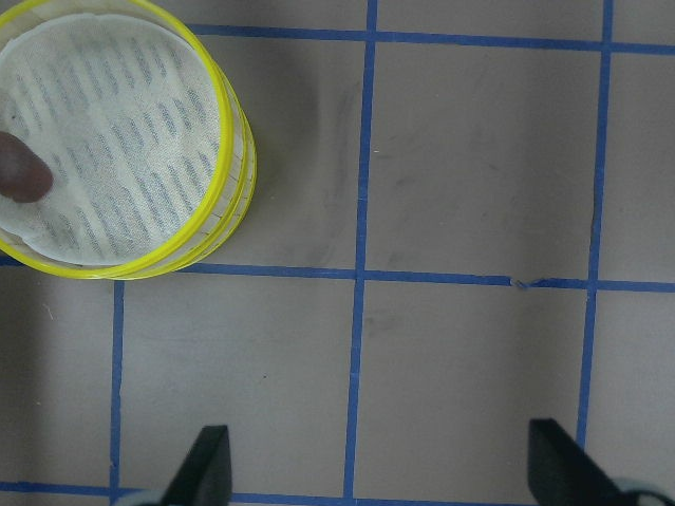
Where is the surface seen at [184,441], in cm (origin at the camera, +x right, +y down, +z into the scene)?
(-15.7, 19.3, 50.4)

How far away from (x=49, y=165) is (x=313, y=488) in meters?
0.394

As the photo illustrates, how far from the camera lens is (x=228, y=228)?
1.476ft

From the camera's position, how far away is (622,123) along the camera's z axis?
48.2cm

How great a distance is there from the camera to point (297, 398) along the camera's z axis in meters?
0.501

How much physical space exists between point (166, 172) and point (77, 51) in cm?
12.2

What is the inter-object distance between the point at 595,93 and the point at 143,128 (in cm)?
42.8

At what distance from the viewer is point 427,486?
50.4 cm

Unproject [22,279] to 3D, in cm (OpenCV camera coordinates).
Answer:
(-31.9, 2.7, 49.7)

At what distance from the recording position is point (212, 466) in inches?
5.00

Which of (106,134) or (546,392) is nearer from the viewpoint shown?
(106,134)

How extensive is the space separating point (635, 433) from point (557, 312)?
15.3cm

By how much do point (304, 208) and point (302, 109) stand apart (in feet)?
0.323

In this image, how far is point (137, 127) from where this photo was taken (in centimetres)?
40.2

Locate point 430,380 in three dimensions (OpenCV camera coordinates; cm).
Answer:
(9.5, 13.1, 49.9)

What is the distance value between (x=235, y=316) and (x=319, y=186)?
15.7 centimetres

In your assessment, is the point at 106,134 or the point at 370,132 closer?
the point at 106,134

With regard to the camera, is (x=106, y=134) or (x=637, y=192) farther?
(x=637, y=192)

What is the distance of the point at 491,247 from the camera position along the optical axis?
49.0 cm

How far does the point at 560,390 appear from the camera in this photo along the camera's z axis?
1.632 feet

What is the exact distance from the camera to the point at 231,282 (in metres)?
0.495
